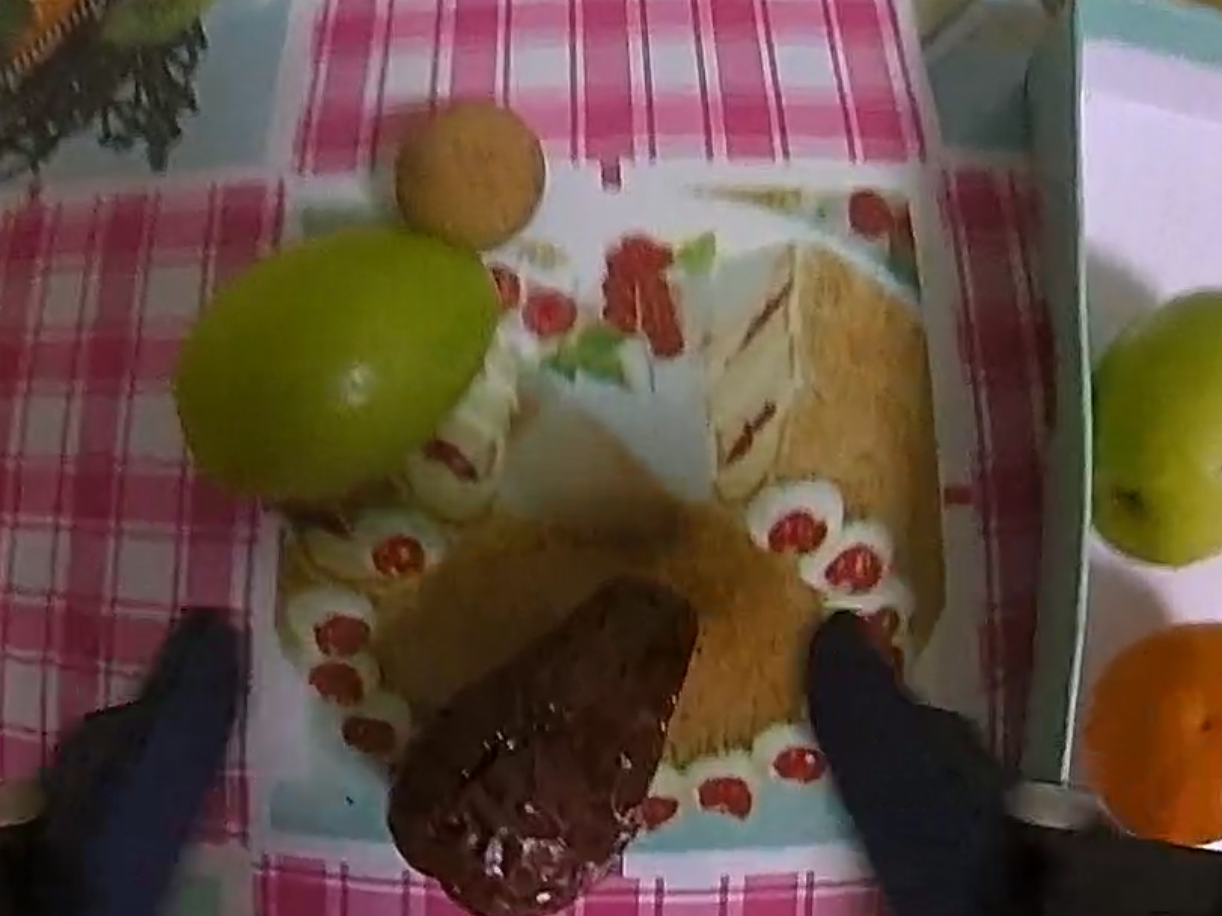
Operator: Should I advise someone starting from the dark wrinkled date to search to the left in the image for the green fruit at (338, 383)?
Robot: yes
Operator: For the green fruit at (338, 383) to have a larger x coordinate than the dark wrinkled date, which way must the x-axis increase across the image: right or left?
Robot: left
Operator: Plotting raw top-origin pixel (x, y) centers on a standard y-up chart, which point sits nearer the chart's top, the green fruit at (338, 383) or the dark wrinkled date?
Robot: the dark wrinkled date
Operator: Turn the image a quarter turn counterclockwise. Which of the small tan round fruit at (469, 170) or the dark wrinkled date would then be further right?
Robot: the dark wrinkled date
